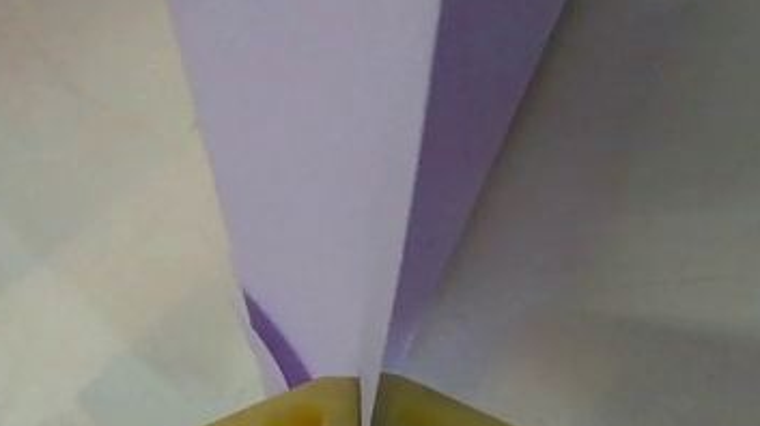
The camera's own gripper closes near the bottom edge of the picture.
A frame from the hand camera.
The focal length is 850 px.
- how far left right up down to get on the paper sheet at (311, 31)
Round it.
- left 0 in, up 1 in
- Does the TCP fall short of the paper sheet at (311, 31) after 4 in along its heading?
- no
